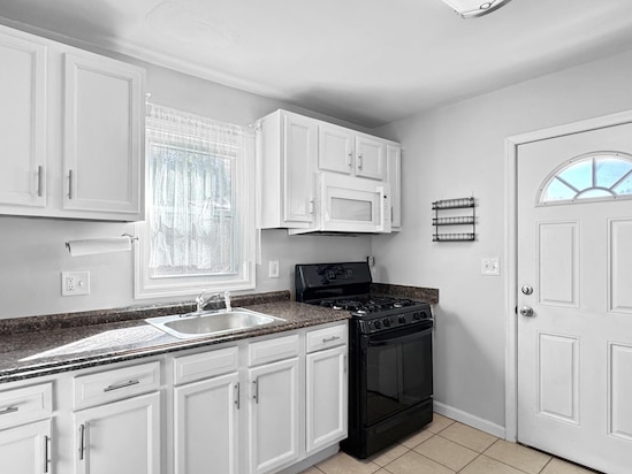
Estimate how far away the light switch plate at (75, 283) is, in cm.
199.4
